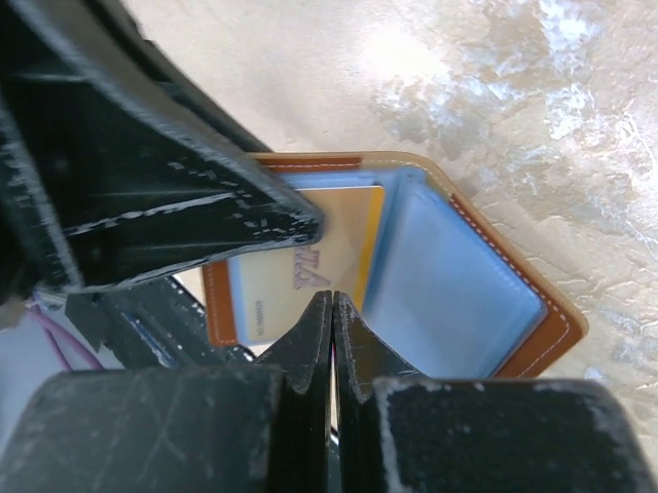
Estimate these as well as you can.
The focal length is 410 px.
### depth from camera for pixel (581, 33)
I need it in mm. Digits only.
158

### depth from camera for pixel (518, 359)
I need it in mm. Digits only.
124

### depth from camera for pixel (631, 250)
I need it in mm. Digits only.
159

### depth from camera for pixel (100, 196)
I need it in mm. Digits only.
111

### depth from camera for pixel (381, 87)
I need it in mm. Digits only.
205

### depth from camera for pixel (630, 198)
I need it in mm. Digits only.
157

